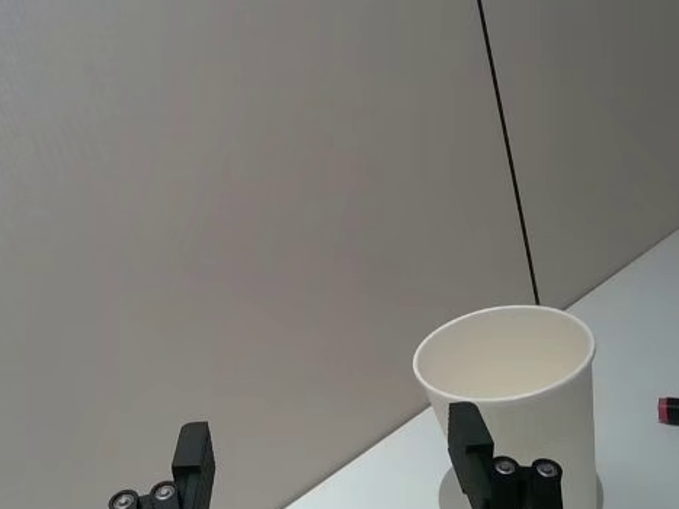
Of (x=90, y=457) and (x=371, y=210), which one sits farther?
(x=371, y=210)

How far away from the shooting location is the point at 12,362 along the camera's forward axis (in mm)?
270

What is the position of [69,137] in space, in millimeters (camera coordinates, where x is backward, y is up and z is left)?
(-270, 57, 132)

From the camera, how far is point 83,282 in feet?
0.929

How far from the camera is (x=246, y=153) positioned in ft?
1.054

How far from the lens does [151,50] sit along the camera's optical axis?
285 millimetres

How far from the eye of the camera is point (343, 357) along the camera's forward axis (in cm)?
37.9

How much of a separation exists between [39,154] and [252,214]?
0.379 feet

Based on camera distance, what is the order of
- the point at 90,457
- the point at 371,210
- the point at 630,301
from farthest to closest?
the point at 630,301
the point at 371,210
the point at 90,457

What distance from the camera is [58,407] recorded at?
0.285m

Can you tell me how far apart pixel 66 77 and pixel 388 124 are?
0.638 feet

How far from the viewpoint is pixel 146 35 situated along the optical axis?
282 mm

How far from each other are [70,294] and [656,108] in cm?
51.1

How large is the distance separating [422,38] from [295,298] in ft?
0.621

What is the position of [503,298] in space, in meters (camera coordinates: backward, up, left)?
(-0.452, -0.034, -0.127)

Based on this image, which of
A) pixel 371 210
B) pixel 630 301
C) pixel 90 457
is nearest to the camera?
pixel 90 457

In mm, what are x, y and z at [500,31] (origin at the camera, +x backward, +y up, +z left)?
(-412, 160, -115)

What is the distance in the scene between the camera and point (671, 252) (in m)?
0.533

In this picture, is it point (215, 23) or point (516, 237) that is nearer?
point (215, 23)

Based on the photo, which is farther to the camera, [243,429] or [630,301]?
[630,301]

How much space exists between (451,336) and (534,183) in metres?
0.196

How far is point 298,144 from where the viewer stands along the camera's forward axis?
13.32 inches

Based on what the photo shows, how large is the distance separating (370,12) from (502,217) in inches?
7.19
